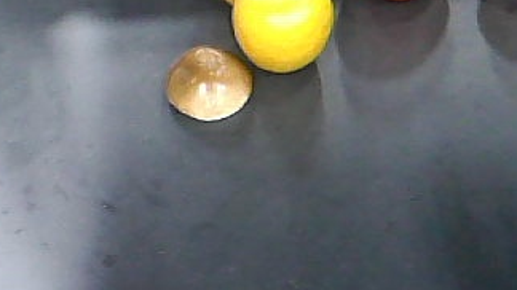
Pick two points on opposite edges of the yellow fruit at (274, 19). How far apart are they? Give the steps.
Actual span ≈ 7.7 cm
Edge pixels: (233, 19), (332, 19)
Span in pixels = 332 - 233 = 99 px
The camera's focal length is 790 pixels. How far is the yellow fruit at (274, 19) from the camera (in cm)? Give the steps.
Depth = focal length * actual span / span in pixels = 790 * 7.7 / 99 = 61.4 cm
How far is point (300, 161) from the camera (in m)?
0.598
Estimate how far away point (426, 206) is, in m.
0.565
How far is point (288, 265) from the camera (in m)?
0.545
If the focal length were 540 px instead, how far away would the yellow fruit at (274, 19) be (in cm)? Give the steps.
Depth = focal length * actual span / span in pixels = 540 * 7.7 / 99 = 42.0 cm
